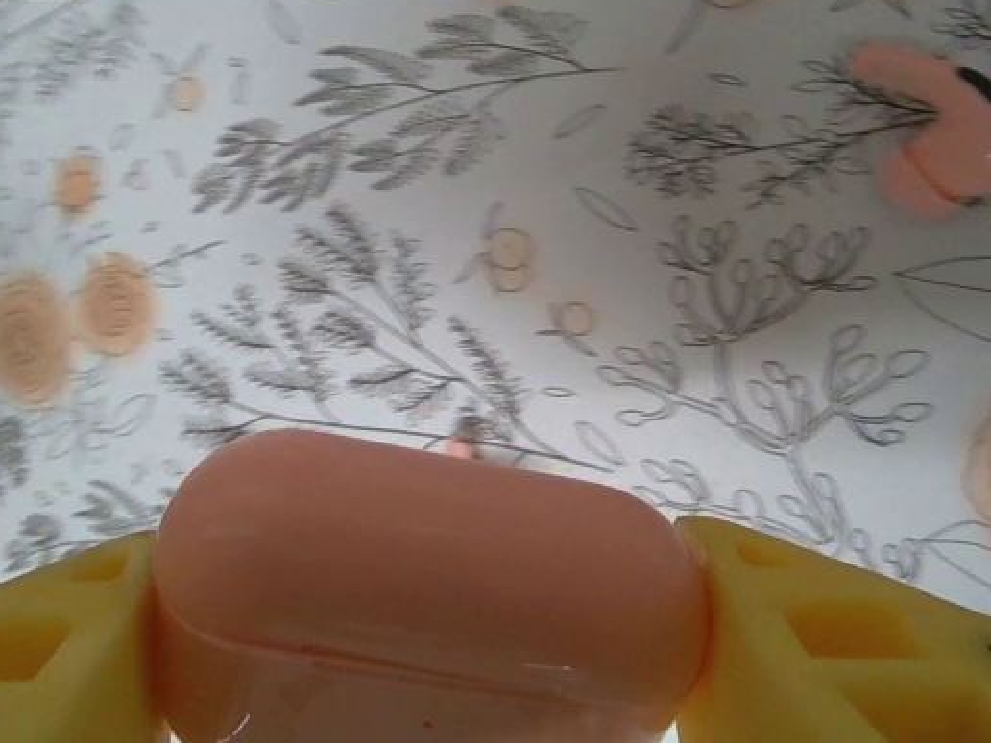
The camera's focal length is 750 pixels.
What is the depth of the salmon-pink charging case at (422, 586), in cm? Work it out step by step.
Physical size ≈ 5.5 cm
Opposite edges: (156, 586), (701, 586)
Size in the image = 701 - 156 = 545 px
Depth = focal length * physical size / size in the image = 750 * 5.5 / 545 = 7.6 cm
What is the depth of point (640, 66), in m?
0.146
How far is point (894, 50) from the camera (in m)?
0.121
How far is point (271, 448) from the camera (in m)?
0.079
